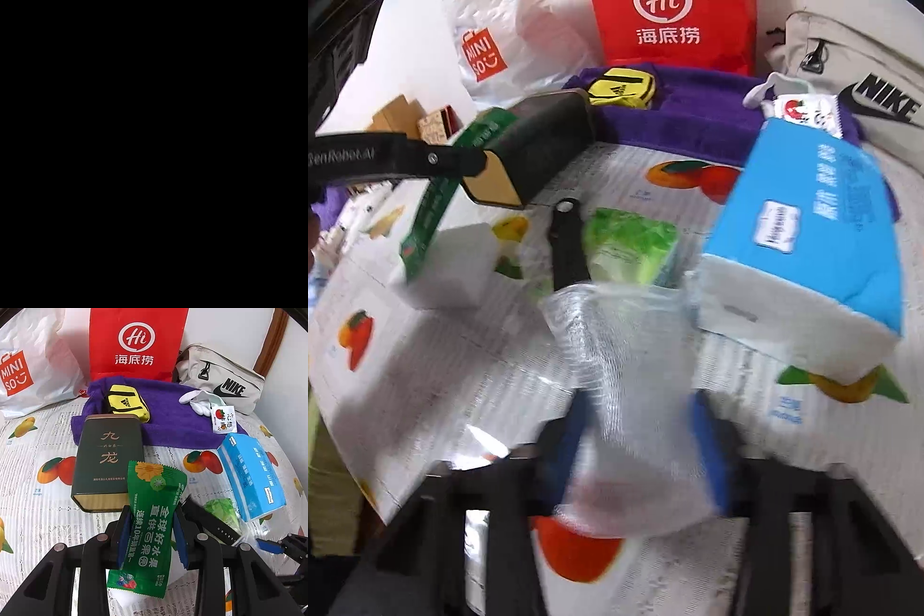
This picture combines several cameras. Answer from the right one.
1. From the camera, how far is the green lettuce bag at pixel 629,247?
5.8 inches
2. Need depth of the blue tissue pack at pixel 813,227 from the camera.
3.6 inches
3. Compare the depth of the white foam block at pixel 453,265 and the spot at 555,195. Which is farther?
the spot at 555,195
4. So how far is the blue tissue pack at pixel 813,227 from the spot at 656,108?
11.0 inches
5. Estimate the camera's range to the black clip at pixel 566,247.
5.9 inches
6. How far from the camera would you say the spot at 734,294 is?
4.1 inches
7. How far from the white foam block at pixel 453,265 is the spot at 600,330?
4.4 inches
